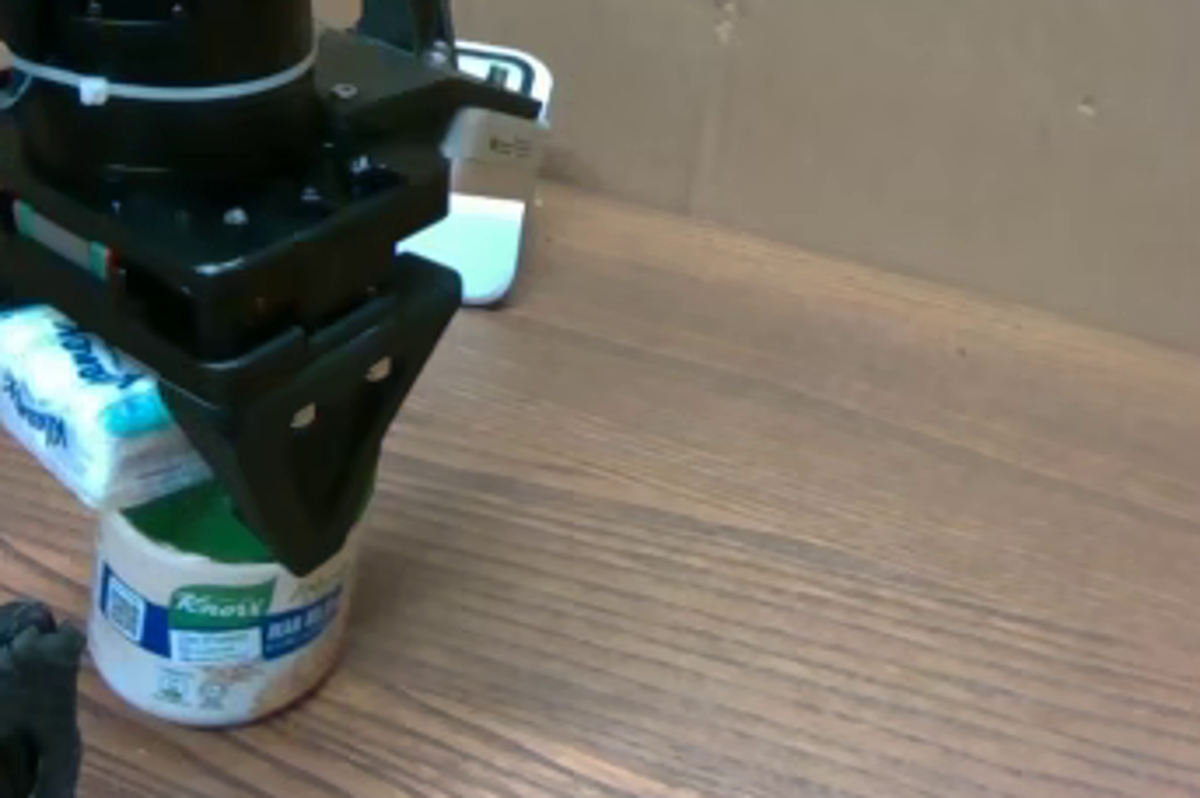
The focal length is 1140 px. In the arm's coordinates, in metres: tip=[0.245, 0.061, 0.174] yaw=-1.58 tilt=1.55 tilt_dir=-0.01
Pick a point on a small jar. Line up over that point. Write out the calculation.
Small jar: pixel (222, 624)
Going straight down, the gripper lands: below the picture
Offset right in the picture ≈ -0.086 m
Offset up in the picture ≈ 0.132 m
Picture right, in the arm's axes = (cos(yaw), sin(yaw)) = (cos(-1.58), sin(-1.58)) = (-0.009, -1.000)
Picture up, in the arm's axes = (-sin(yaw), cos(yaw)) = (1.000, -0.009)
Move = offset right * picture right + offset up * picture up = -0.086 * (-0.009, -1.000) + 0.132 * (1.000, -0.009) = (0.133, 0.085) m
New position = tip + move = (0.245, 0.061) + (0.133, 0.085) = (0.378, 0.146) m
Distance to move = sqrt(0.133^2 + 0.085^2) = 0.158 m
Already lined up (within 0.02 m)? 0.158 >= 0.02, so no
